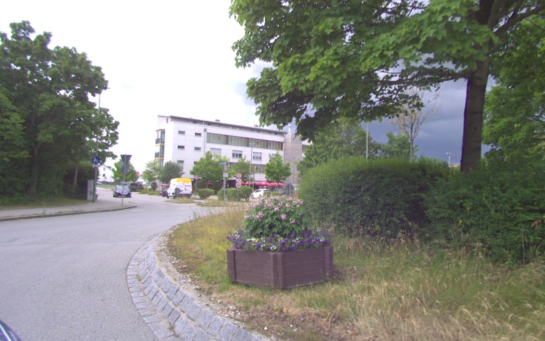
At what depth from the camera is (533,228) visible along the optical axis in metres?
4.36

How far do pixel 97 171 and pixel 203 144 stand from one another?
40.6 metres

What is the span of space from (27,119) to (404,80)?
20.6m

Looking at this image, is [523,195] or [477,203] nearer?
[523,195]

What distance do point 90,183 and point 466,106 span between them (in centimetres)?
2694

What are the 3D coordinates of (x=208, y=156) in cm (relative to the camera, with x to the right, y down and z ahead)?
(-1120, -237, 6041)

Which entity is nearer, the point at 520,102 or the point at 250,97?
the point at 250,97

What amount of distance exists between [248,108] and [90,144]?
23.5 m

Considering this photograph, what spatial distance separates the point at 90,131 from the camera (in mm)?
20542

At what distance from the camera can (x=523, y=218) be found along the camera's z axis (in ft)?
14.5

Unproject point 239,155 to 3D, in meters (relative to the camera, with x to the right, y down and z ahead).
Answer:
(-7.40, -3.21, 76.77)

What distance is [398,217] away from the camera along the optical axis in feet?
19.6

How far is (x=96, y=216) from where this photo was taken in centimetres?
1554

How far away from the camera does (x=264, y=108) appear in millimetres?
5987

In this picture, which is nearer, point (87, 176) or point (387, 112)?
point (387, 112)

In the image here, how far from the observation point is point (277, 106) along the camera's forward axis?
19.2 ft

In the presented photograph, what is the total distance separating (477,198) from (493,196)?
0.19 metres

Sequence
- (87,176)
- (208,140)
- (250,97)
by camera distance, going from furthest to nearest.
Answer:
1. (208,140)
2. (87,176)
3. (250,97)

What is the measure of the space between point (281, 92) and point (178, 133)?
68.9 metres

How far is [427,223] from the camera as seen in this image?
6.95 metres

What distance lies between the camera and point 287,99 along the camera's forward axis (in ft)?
19.3

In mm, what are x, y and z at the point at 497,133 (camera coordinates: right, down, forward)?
(8306, -1328, 12516)

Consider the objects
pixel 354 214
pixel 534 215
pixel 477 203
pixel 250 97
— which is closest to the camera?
pixel 534 215
